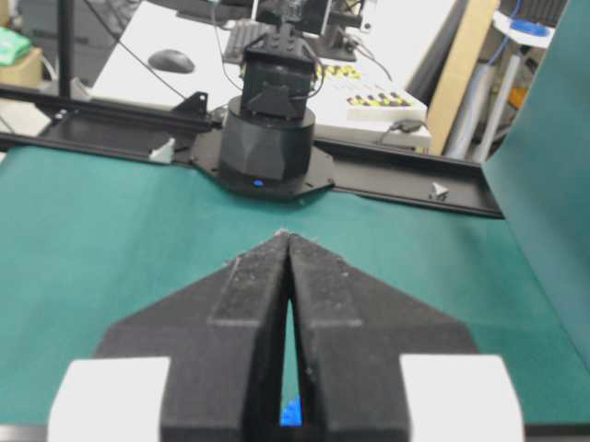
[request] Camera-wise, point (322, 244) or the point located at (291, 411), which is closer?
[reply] the point located at (291, 411)
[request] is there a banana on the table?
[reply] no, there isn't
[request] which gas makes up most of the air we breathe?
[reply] nitrogen
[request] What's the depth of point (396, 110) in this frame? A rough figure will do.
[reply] 1.16 metres
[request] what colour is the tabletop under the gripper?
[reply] dark green
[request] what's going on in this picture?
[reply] a gripper with dark fingers hovers over a table holding a small blue object, with a black robot base, a computer mouse and a keyboard further back.
